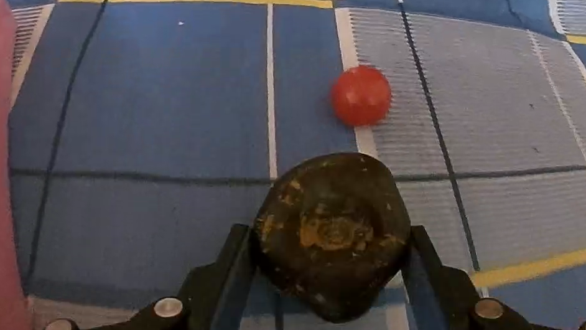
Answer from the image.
narrower than 1.7 inches, the small red fruit located at (362,94)? True or false?
=> true
